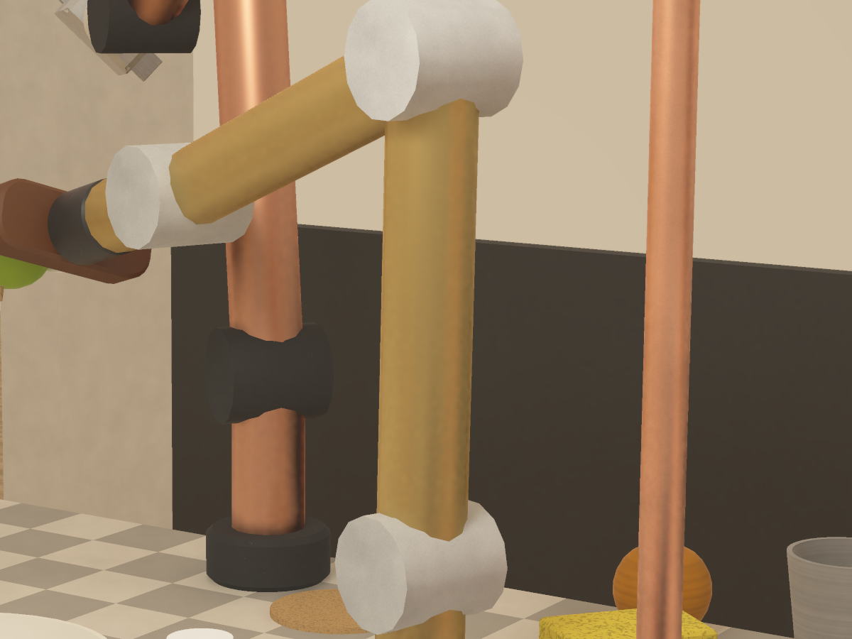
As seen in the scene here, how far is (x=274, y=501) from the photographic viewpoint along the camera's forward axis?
1513 millimetres

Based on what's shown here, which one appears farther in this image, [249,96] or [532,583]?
[532,583]

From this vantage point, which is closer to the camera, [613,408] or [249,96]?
[249,96]

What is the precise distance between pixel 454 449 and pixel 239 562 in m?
0.349

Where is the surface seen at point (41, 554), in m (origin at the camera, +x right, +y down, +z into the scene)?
(-0.265, 0.162, 1.595)

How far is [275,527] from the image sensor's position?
1.516m

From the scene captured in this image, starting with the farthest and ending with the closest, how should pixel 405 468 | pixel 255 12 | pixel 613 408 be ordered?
1. pixel 613 408
2. pixel 255 12
3. pixel 405 468

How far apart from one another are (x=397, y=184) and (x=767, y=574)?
671 mm

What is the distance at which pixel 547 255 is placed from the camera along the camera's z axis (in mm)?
1796

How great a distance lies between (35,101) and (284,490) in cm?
245.9

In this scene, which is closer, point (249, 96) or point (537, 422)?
point (249, 96)

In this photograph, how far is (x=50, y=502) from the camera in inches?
155.81

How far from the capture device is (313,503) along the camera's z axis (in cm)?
194.5

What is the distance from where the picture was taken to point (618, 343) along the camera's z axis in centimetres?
177.2

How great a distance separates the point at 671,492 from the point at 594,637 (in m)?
0.183

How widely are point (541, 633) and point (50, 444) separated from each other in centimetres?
269.3

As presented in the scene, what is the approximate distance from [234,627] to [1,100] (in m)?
2.607

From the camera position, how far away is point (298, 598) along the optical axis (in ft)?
4.851

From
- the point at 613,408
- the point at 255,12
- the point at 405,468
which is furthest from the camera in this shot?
the point at 613,408

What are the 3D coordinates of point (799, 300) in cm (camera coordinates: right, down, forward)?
(27.3, -1.4, 168.9)

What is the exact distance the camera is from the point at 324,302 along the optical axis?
191.3 centimetres

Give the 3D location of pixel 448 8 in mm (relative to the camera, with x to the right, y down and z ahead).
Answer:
(11, -156, 1160)

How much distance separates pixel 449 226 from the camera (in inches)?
46.16
